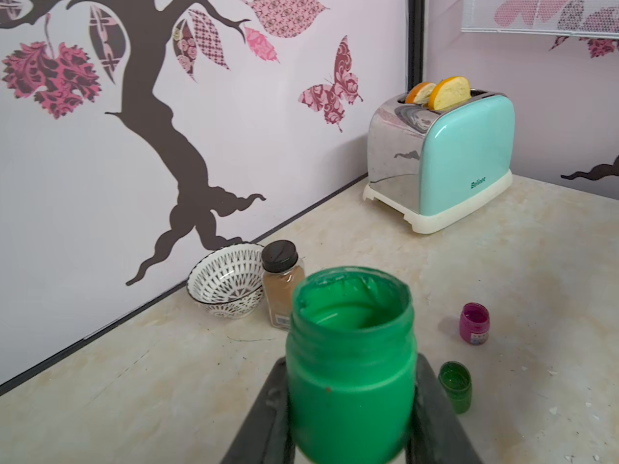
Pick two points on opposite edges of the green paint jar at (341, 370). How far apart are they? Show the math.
Real size ≈ 2.9 cm
Edges: (287, 370), (415, 370)
Size in the image = 415 − 287 = 128 px
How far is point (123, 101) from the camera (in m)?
0.443
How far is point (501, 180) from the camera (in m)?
0.648
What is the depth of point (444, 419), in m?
0.072
